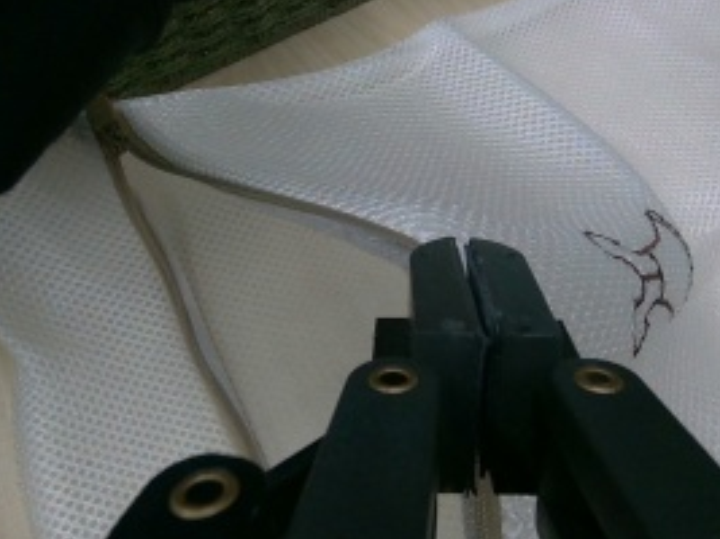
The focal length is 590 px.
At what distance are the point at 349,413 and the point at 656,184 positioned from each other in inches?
10.33

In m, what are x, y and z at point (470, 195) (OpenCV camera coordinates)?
(0.048, -0.032, 0.250)

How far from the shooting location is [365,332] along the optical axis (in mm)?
251

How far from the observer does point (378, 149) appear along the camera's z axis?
0.268 metres

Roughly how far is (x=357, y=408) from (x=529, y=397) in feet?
0.086

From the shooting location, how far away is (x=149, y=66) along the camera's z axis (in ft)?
1.018

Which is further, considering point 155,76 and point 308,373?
point 155,76

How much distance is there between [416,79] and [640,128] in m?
0.119

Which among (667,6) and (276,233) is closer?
(276,233)

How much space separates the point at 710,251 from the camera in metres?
0.261

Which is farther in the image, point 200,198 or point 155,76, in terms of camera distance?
point 155,76

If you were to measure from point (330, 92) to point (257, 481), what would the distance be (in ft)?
0.814

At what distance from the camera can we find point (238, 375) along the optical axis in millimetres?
246

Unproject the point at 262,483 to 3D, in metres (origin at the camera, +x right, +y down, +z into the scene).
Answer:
(-0.010, 0.022, 0.063)

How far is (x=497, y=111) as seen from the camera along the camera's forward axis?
0.274m

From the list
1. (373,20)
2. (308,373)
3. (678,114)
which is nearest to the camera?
(308,373)

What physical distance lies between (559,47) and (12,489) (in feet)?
1.108

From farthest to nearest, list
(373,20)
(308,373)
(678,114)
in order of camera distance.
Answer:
1. (373,20)
2. (678,114)
3. (308,373)

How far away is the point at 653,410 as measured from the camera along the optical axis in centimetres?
6.5

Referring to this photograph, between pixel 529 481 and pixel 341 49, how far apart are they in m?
0.302

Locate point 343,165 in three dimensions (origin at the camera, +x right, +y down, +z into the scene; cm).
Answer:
(-0.7, -4.6, 26.2)

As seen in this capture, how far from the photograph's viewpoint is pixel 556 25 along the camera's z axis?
0.322 m

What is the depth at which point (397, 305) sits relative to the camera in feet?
0.833
